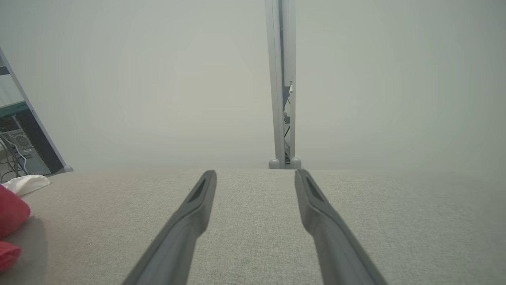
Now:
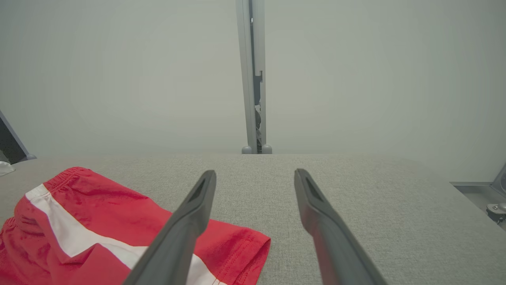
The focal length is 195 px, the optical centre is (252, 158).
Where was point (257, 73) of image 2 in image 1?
[286, 84]
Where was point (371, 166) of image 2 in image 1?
[426, 185]
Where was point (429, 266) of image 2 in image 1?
out of view
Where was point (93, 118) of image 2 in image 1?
[126, 132]
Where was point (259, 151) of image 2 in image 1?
[287, 164]
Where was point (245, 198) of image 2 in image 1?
[283, 223]
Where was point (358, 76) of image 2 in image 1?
[399, 82]
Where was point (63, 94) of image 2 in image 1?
[99, 109]
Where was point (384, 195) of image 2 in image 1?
[450, 224]
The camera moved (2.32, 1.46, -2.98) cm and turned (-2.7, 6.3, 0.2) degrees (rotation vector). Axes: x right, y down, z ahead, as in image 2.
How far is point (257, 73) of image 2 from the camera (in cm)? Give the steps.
Same point in image 1: (286, 84)
Lens distortion: small
Corrected for the turn = (286, 84) rotated by (2.7, -6.3, -0.2) degrees = (264, 74)
Disparity in x = 264 − 257 = 7 px, too small to triangulate
Estimated depth ≈ 62.2 cm
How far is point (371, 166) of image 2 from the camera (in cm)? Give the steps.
Same point in image 1: (426, 185)
Lens distortion: too large to triangulate
Estimated depth ≈ 38.6 cm
